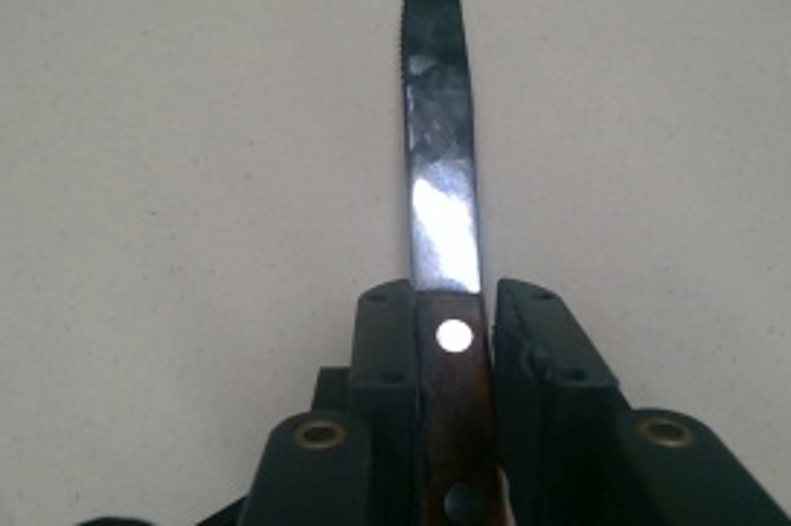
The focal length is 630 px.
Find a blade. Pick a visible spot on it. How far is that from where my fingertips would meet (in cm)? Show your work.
Where the fingertips would meet: at (450, 330), depth ≈ 11.2 cm
Blade: at (440, 207), depth ≈ 10.5 cm
Forward = object depth - fingertip depth = 10.5 - 11.2 = -0.7 cm
Right of the fingertips ≈ -0.2 cm
Down from the fingertips ≈ -2.1 cm
Straight-line distance = sqrt(forward^2 + right^2 + down^2) = sqrt((-0.7)^2 + (-0.2)^2 + (-2.1)^2) = 2.2 cm
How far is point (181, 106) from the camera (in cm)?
13.8
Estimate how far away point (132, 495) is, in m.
0.10
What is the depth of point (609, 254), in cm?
12.6
